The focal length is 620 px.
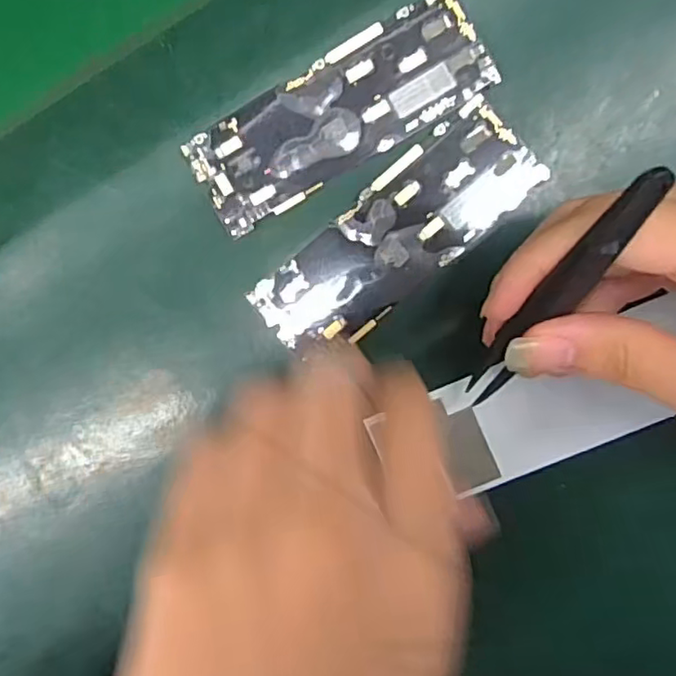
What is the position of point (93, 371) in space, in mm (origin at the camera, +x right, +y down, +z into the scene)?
(-108, 13, 268)

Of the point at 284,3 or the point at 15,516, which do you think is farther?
the point at 15,516

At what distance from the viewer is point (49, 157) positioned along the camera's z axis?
0.248 metres

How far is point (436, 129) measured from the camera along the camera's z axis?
24.4 cm

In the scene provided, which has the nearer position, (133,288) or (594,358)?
(594,358)

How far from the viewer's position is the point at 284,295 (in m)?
0.257

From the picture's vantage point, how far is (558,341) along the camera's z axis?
0.646 ft

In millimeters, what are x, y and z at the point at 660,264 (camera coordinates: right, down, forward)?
(91, -22, 180)

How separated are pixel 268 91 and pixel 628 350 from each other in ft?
0.533

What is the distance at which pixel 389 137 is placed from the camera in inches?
9.66

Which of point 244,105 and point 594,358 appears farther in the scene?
point 244,105

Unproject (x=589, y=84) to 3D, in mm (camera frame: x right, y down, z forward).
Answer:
(100, -102, 245)

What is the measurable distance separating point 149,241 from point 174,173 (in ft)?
0.099

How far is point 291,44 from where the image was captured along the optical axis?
0.785ft

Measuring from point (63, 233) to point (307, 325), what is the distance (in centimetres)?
11.2

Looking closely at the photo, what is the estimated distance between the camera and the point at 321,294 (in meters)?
0.257

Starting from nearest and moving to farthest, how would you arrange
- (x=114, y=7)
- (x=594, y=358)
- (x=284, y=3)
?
(x=594, y=358) → (x=284, y=3) → (x=114, y=7)

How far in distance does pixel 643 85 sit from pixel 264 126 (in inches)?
5.97

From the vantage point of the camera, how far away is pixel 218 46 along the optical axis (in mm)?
240

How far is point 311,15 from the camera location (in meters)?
0.238

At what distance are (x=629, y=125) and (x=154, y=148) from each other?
191mm

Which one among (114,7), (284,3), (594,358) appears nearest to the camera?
(594,358)

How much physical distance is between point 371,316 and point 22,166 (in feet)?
0.523
